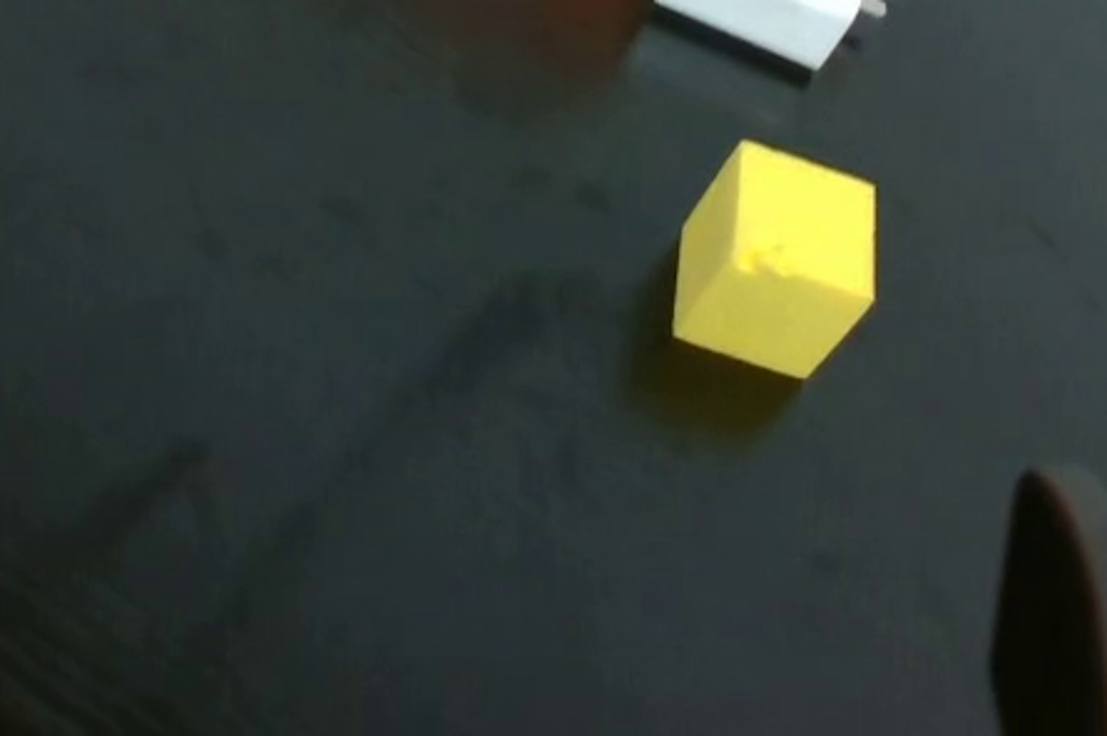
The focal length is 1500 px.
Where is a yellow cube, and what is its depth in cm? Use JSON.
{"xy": [777, 254], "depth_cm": 34.0}
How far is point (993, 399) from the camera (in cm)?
38.6
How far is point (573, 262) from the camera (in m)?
0.37
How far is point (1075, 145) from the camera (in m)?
0.46
